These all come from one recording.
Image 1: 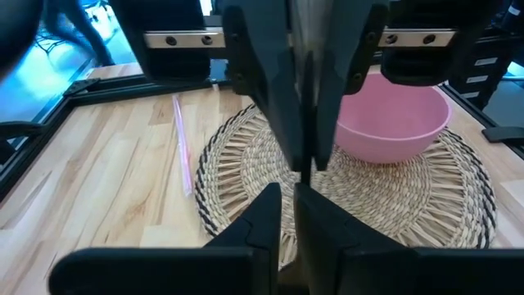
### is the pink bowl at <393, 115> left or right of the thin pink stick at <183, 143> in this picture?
Right

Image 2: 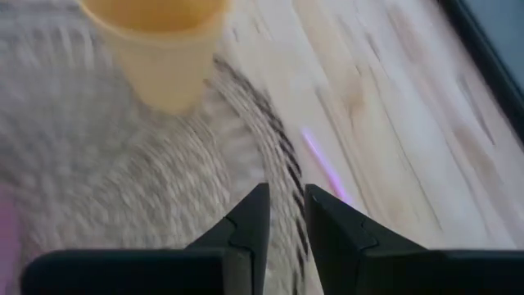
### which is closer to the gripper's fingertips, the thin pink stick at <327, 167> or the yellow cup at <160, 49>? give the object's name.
The yellow cup

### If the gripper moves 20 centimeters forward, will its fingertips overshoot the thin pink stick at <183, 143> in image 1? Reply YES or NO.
NO

